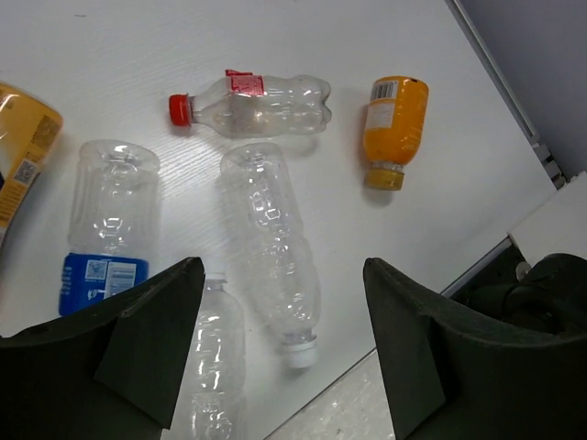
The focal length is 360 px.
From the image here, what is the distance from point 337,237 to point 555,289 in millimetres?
204

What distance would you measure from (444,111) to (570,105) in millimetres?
193

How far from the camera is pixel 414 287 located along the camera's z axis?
107 mm

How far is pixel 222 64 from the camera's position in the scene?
39.4 centimetres

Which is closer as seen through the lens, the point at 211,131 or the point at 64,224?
the point at 64,224

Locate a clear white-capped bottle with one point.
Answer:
(271, 247)

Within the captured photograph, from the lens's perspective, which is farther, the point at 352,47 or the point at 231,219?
the point at 352,47

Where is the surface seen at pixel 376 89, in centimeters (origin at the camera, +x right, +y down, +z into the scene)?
(8.9, -15.0, 39.6)

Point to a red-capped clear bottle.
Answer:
[252, 103]

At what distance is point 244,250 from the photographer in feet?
1.201

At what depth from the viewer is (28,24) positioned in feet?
1.122

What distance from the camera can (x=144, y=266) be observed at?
297 mm

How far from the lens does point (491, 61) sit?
53.0 cm

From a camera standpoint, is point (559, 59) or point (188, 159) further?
point (559, 59)

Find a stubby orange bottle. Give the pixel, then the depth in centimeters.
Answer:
(395, 128), 37.6 centimeters

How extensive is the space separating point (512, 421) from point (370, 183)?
0.361 meters

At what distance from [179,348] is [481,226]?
0.441 meters

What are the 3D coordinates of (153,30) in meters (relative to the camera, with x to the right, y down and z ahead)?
(-0.151, -0.207, 0.378)

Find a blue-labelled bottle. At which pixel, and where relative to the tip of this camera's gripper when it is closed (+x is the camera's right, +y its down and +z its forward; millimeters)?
(108, 229), offset (-156, -12, 158)

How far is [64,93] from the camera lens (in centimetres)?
34.0

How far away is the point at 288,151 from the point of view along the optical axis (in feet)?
1.311
